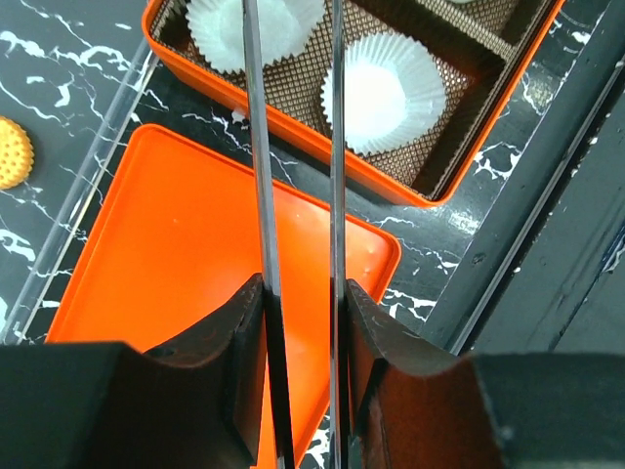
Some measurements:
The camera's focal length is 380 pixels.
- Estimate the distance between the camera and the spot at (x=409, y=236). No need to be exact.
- 0.29 m.
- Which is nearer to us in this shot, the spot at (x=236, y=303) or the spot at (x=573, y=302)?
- The spot at (x=236, y=303).
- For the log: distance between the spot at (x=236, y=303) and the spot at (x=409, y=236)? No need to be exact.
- 0.20 m.
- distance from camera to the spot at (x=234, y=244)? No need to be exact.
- 0.27 m.
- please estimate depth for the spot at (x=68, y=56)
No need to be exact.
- 0.25 m.
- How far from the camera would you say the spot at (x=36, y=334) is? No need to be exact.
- 0.27 m.
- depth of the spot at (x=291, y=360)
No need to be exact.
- 0.29 m.
